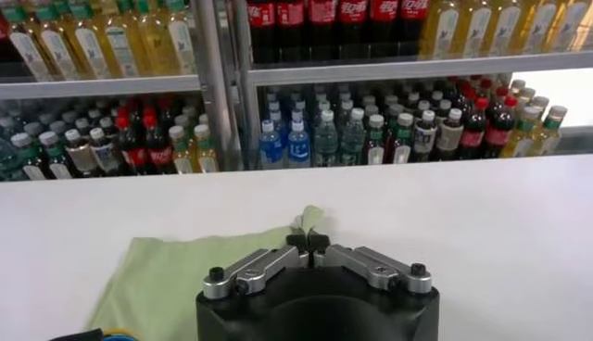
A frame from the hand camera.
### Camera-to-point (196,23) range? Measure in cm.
About 57.1 centimetres.

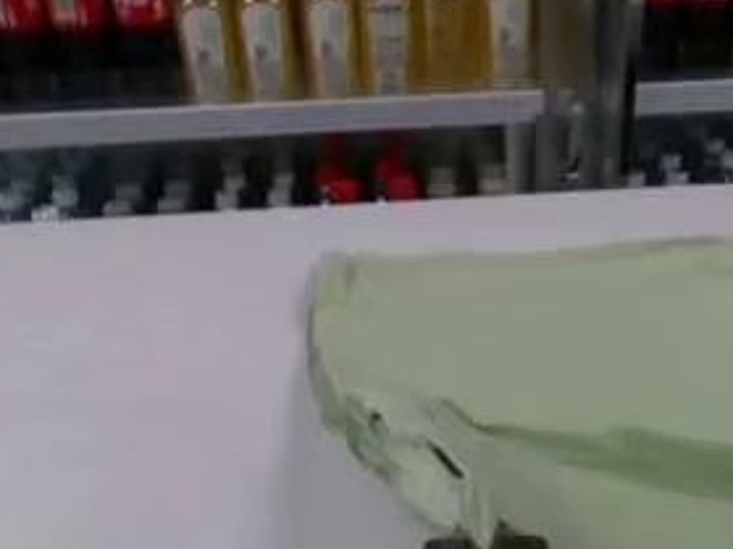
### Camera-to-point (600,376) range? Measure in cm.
About 38.9 centimetres.

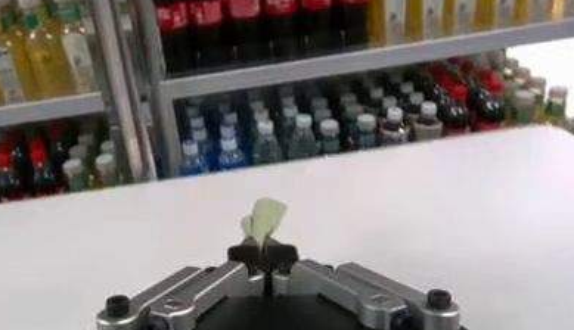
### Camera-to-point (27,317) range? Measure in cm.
About 32.0 centimetres.

